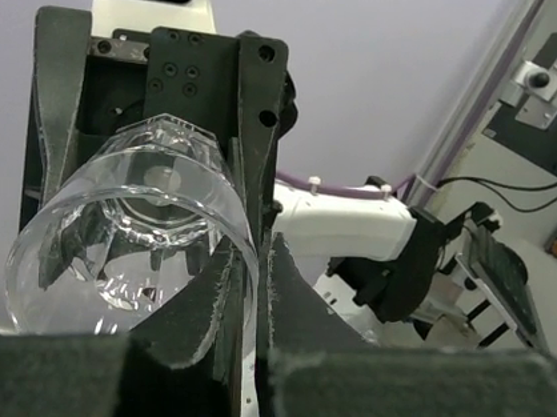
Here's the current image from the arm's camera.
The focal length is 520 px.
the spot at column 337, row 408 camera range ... 0.036 m.
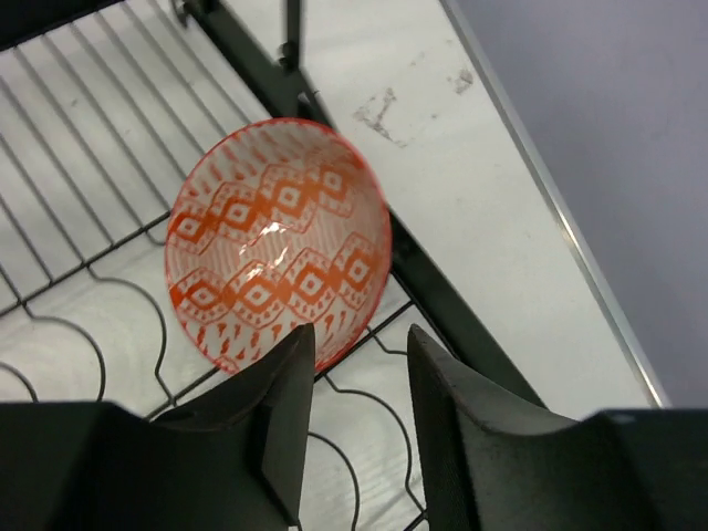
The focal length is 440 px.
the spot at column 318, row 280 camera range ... 0.232 m.
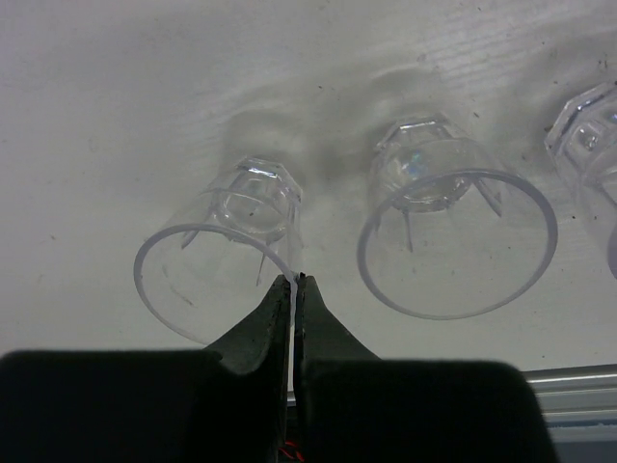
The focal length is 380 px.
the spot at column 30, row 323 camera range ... 0.288 m.
